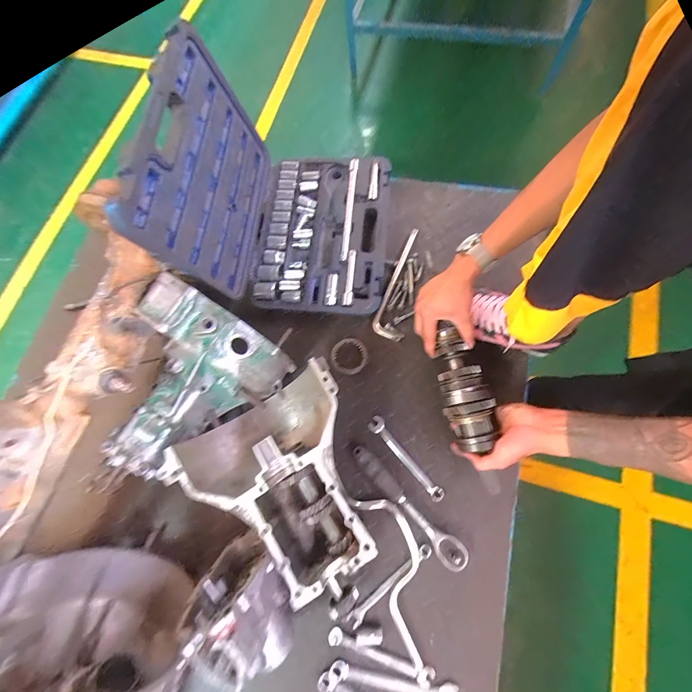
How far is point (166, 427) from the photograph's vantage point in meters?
0.52

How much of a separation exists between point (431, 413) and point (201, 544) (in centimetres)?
49.2

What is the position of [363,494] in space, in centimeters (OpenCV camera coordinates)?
(3.2, 26.7, 54.8)

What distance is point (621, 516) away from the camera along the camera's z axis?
1060 mm

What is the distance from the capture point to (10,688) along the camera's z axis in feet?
1.26

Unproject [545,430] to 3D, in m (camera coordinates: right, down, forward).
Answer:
(0.281, 0.119, 0.430)

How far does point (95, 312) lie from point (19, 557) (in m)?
0.38

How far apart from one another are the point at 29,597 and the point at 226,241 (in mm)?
640

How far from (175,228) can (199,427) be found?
13.93 inches

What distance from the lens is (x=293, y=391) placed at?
595 millimetres

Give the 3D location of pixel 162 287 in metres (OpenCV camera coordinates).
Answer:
(-0.305, -0.096, 0.507)

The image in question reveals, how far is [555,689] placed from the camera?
1.01 meters

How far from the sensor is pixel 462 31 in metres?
1.53

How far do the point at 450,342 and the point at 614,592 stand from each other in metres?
1.24

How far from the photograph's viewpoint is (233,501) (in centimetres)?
46.0

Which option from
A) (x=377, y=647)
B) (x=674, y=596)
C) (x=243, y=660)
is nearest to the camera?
(x=243, y=660)

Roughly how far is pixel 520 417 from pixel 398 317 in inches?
11.18

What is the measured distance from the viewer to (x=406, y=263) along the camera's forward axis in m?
0.65

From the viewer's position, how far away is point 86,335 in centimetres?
51.7

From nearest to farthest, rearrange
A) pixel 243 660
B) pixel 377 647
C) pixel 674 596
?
pixel 243 660, pixel 377 647, pixel 674 596

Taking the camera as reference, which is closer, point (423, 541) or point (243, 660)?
point (243, 660)

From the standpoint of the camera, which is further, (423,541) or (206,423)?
(206,423)
